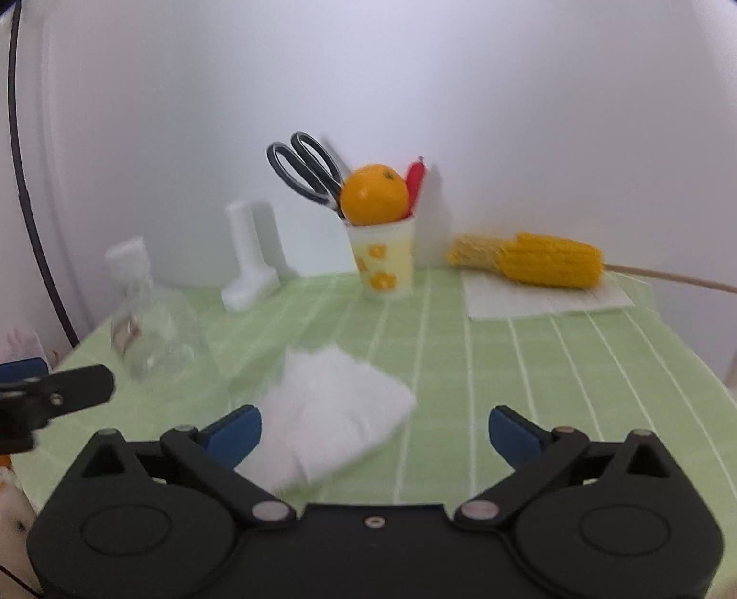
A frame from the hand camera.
If I'm looking through this camera, how far away is the point at x=598, y=60?
26.2 cm
What is the depth separation between the point at x=124, y=319 and the point at x=409, y=192, the farther of the two?
14.9 cm
So how far away from us is the point at x=421, y=526 in this picture?
4.9 cm
Find the distance between the point at x=222, y=261 and the camera.
47.2 cm
depth from camera for the point at x=356, y=115
35.4 cm
What distance is there between the point at x=222, y=261 and the point at x=366, y=160?
24.7 cm
20 cm — is the point at x=366, y=160 closer than that to the camera? (Y/N)
N
how far is the point at x=124, y=319 from the point at x=409, y=192 in real life
25.6 cm
